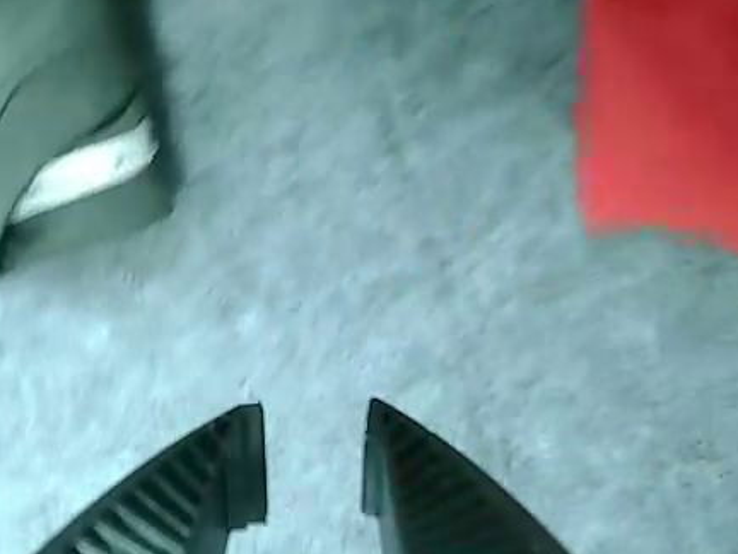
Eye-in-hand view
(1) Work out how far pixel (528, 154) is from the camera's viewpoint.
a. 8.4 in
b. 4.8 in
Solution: a. 8.4 in
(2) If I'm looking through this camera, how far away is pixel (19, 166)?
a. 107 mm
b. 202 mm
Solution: b. 202 mm
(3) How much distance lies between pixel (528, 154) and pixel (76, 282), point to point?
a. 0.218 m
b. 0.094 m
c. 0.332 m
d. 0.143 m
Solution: d. 0.143 m
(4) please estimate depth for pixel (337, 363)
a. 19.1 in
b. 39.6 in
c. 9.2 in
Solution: c. 9.2 in
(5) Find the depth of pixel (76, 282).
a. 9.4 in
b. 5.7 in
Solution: a. 9.4 in
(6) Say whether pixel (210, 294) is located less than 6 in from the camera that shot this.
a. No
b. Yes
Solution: a. No
